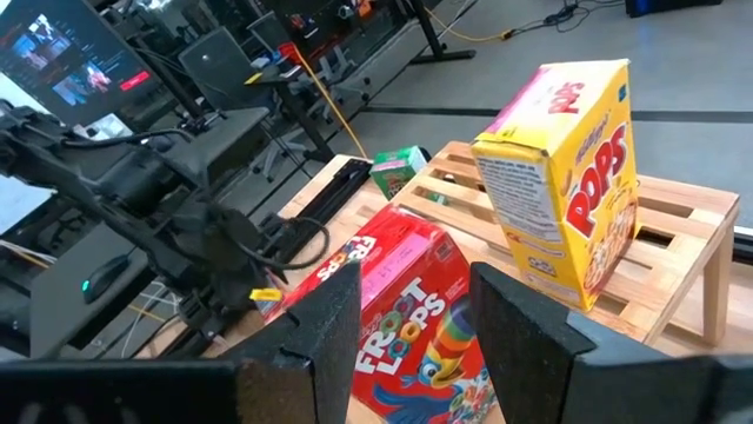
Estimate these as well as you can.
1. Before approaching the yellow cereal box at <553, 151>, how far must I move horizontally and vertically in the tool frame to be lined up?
Right: 6.0 cm / up: 2.4 cm
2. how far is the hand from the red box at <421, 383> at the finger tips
About 8.8 cm
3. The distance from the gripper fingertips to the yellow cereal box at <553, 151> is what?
About 8.8 cm
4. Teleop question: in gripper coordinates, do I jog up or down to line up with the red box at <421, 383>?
Down
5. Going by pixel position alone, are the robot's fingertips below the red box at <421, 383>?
No
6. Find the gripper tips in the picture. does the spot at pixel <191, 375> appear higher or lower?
Lower
